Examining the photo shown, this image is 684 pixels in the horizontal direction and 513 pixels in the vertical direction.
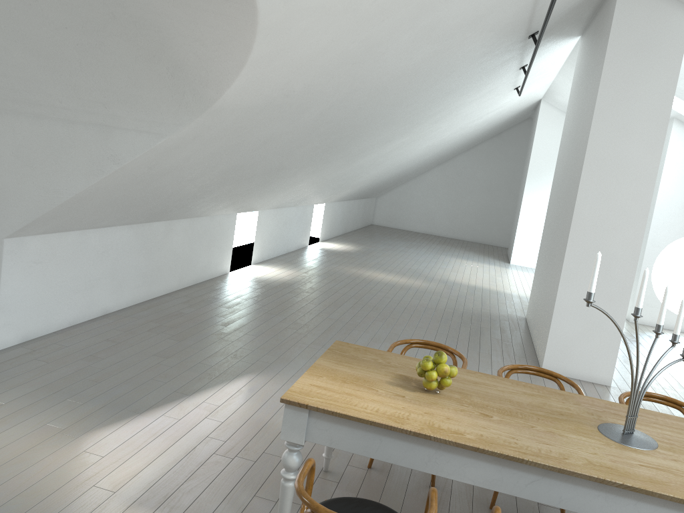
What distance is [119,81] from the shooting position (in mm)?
3931

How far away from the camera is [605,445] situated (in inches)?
105

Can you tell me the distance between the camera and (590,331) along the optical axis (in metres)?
6.20

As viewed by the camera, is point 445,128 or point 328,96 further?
point 445,128

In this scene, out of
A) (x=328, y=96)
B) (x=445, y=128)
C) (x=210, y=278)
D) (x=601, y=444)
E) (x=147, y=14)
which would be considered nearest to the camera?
(x=601, y=444)

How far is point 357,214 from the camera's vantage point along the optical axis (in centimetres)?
1731

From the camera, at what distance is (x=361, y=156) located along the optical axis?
9.37 meters

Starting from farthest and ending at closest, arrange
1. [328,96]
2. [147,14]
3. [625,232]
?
[625,232] > [328,96] > [147,14]

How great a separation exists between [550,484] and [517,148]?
679 inches

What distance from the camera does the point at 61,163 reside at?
4363mm

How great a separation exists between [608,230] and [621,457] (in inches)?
156

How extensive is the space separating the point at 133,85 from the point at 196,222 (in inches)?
148

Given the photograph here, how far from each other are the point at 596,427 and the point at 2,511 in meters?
2.88

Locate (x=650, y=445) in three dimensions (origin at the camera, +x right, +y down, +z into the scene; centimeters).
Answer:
(142, 95, 273)

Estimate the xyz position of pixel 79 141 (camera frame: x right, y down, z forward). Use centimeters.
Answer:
(-192, -71, 431)

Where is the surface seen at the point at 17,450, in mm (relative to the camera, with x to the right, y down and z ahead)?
(-1834, 1195, 3341)

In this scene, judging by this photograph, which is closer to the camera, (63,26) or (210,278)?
(63,26)

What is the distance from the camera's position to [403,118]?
7876 millimetres

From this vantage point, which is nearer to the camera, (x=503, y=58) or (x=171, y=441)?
(x=171, y=441)

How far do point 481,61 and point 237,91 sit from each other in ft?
12.5

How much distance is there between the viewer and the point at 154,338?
5.51 m

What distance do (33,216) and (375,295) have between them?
17.4ft

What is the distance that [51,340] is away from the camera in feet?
16.7
